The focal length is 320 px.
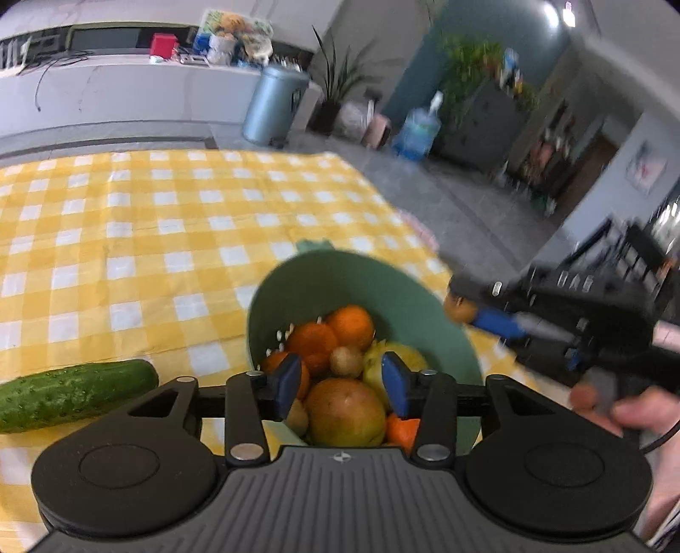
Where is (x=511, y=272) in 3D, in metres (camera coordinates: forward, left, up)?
(1.698, -1.010, 0.074)

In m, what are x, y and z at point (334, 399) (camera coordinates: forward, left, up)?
(0.195, 0.004, -0.073)

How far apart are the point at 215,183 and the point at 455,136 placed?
2.563 m

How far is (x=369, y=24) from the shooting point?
1524 millimetres

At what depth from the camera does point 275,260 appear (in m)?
0.338

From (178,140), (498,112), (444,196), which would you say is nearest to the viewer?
(178,140)

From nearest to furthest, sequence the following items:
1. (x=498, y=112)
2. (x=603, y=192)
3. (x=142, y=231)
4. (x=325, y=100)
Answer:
(x=142, y=231) < (x=325, y=100) < (x=498, y=112) < (x=603, y=192)

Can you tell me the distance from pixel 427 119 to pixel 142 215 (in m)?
2.242

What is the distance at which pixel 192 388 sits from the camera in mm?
87

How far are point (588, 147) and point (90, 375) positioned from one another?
619.0cm

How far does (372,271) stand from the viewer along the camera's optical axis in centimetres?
28.7

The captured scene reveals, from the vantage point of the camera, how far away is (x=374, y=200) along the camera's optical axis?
538mm

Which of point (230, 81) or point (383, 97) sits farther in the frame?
point (383, 97)

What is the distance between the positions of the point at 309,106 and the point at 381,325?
1682 mm

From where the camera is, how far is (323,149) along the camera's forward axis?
5.509ft

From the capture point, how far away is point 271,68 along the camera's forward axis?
119.0 centimetres

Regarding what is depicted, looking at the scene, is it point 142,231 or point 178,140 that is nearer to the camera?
point 142,231

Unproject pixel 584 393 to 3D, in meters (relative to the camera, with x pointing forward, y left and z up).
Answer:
(0.139, -0.144, -0.064)

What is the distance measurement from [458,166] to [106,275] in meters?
3.254

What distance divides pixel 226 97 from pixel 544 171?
468.2cm

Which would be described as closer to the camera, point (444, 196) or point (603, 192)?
point (444, 196)

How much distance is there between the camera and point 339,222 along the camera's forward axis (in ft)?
1.447

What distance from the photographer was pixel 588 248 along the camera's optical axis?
198.6 cm
